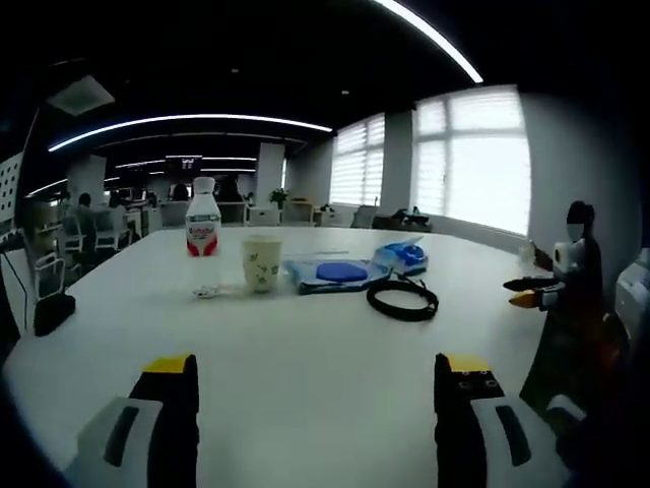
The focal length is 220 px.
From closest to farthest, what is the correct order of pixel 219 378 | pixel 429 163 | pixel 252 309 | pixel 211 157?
pixel 219 378
pixel 252 309
pixel 429 163
pixel 211 157

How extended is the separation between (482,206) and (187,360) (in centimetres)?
257.2

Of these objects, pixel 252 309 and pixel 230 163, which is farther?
pixel 230 163

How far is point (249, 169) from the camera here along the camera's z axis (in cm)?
563.2

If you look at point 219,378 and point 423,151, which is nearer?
point 219,378

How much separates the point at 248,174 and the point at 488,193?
5822mm

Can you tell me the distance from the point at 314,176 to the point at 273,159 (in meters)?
1.327

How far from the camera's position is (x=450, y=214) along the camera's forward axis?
223.4 centimetres

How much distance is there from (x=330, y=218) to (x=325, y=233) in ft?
9.354

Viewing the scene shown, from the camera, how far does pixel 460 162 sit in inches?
78.77

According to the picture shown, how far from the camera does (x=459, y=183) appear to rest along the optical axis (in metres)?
2.061

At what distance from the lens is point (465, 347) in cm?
21.8

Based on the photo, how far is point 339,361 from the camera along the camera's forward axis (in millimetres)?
204

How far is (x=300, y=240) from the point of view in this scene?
0.867 metres

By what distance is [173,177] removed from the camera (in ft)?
9.574

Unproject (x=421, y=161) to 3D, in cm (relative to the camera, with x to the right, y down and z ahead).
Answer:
(142.9, -137.9, 259.7)

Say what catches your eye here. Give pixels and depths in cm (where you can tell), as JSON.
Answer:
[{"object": "flat blue pack", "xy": [330, 271], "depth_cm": 43.4}, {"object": "white bench", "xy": [305, 357], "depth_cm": 20.7}, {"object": "small wrapper", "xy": [206, 293], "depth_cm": 32.0}, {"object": "tissue pack", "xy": [403, 257], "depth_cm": 48.8}, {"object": "coiled cable", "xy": [403, 298]}, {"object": "cup", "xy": [260, 263], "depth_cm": 32.1}]

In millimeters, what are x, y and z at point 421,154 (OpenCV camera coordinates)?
(1437, -1488, 2575)
